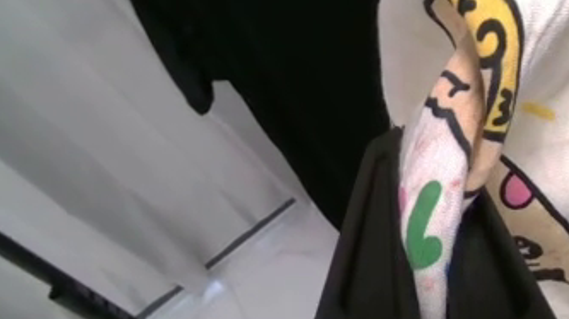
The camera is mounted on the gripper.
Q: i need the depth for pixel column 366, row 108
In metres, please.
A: ~0.68 m.
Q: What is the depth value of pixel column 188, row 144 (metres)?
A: ~1.44 m.
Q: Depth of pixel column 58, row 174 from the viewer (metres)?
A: ~1.34 m.
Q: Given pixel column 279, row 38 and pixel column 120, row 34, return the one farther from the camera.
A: Pixel column 120, row 34.
